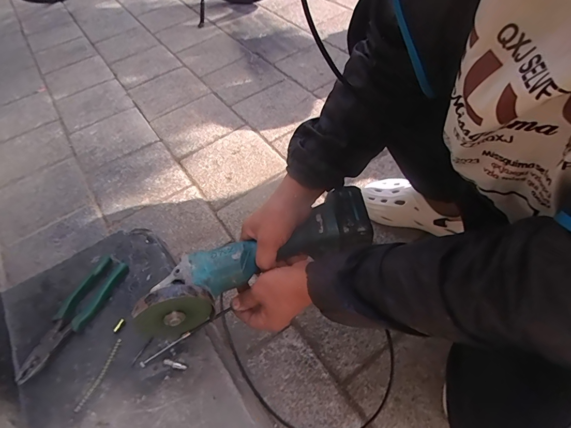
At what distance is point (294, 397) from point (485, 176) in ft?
1.603

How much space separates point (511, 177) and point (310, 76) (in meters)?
1.009

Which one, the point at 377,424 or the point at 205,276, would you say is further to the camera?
the point at 377,424

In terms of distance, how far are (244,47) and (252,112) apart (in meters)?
0.447

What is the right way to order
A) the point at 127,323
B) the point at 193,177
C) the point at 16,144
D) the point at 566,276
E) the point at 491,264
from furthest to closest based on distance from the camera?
1. the point at 16,144
2. the point at 193,177
3. the point at 127,323
4. the point at 491,264
5. the point at 566,276

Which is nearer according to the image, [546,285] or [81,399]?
[546,285]

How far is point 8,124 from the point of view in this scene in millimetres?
1197

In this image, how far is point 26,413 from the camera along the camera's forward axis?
0.452 meters

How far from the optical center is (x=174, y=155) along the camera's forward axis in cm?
102.9

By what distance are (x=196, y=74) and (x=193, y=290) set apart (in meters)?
1.086

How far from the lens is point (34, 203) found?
95.5cm

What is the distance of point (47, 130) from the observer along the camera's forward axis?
1.159 meters

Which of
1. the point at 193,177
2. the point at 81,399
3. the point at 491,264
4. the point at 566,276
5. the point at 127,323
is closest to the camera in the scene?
the point at 566,276

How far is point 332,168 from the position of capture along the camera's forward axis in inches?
18.28

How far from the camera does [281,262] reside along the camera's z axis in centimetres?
51.9

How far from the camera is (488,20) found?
0.735ft

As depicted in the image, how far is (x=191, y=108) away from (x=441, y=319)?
43.34 inches

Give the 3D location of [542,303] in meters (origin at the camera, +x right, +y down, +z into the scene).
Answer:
(0.166, 0.058, 0.218)

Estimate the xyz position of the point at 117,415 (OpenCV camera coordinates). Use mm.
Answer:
(-225, 270, 452)

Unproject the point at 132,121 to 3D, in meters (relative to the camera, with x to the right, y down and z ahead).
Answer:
(-0.518, -0.312, 1.141)

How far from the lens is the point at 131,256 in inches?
23.70

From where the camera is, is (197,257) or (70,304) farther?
(70,304)

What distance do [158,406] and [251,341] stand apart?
0.239 m
